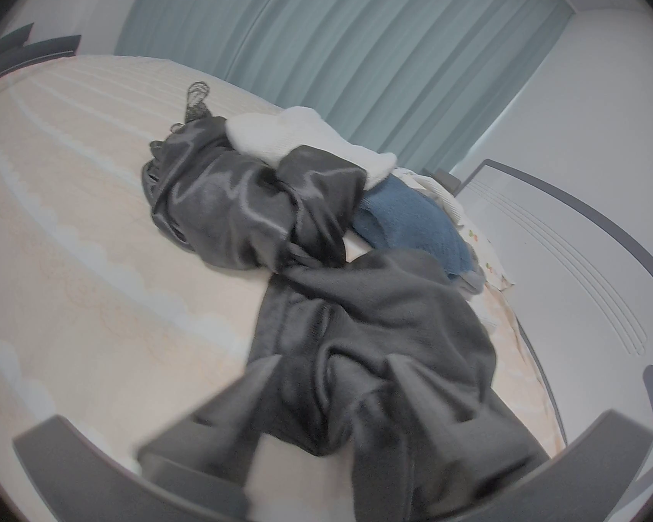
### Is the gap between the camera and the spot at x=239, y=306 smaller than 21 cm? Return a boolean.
True

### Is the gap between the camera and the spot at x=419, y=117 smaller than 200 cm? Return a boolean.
True

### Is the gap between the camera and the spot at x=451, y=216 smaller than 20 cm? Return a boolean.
False

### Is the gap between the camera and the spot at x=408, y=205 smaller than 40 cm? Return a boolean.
True

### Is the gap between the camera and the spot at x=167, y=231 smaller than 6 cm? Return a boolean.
False

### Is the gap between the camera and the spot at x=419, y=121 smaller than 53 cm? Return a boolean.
False

